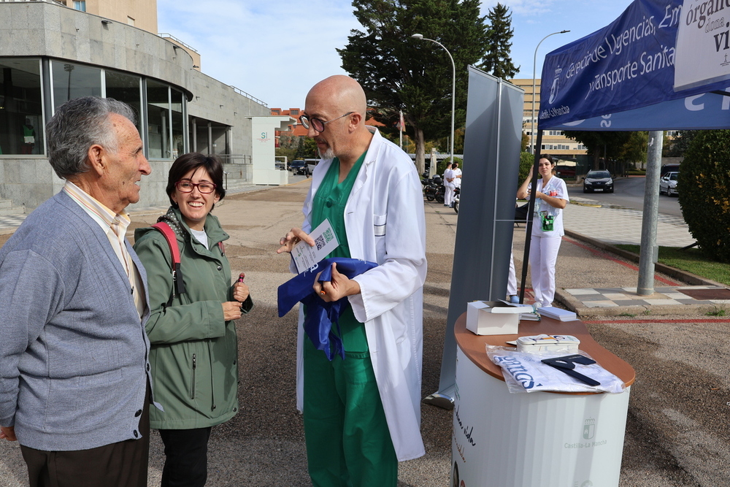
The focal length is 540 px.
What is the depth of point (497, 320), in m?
2.490
